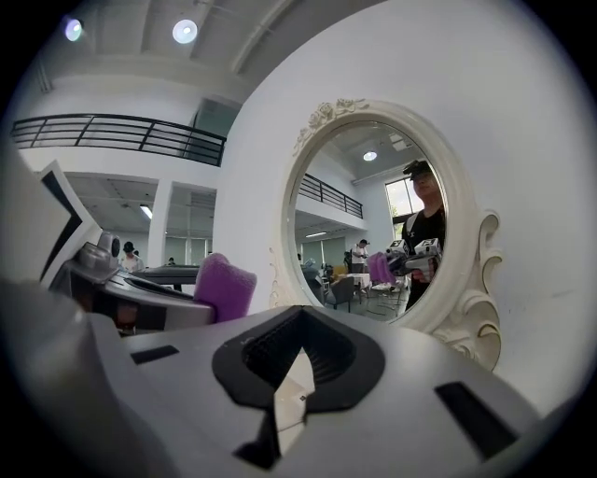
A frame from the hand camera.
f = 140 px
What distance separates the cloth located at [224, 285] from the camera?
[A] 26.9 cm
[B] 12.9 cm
B

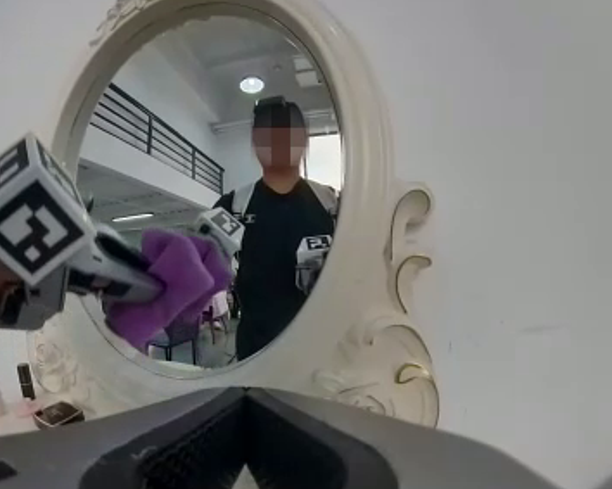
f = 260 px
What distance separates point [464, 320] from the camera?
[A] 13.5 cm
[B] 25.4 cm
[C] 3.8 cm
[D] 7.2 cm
B

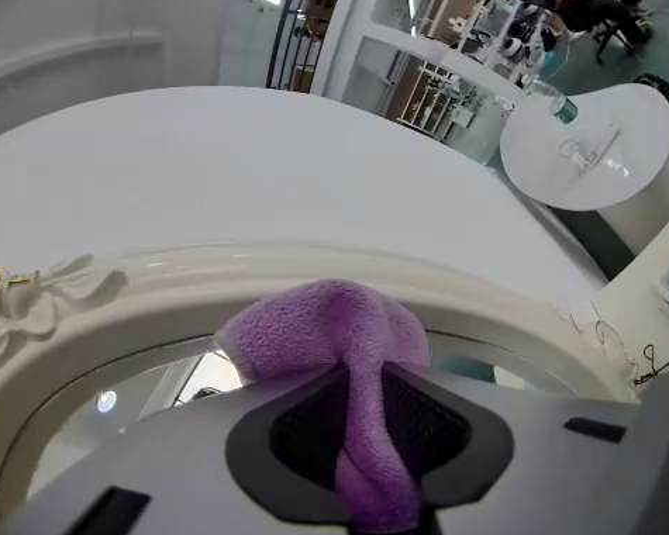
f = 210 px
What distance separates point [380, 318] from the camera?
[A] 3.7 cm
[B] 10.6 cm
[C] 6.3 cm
B

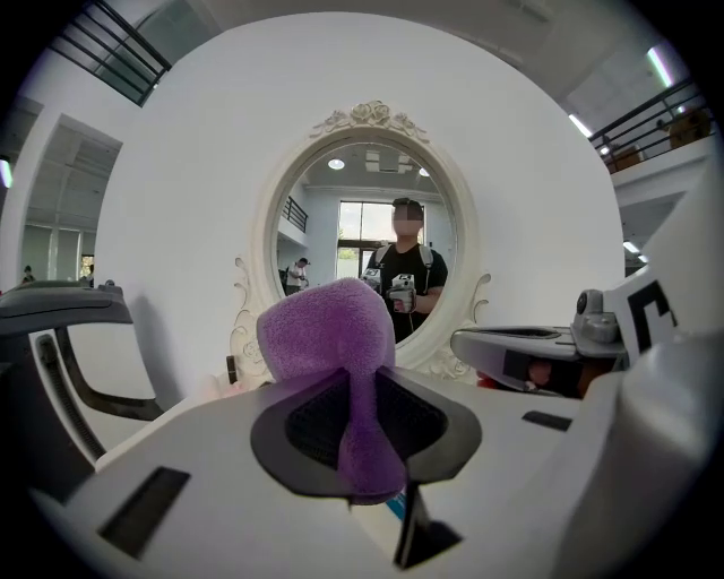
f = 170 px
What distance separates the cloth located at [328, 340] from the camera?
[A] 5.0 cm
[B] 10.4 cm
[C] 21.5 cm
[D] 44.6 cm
B

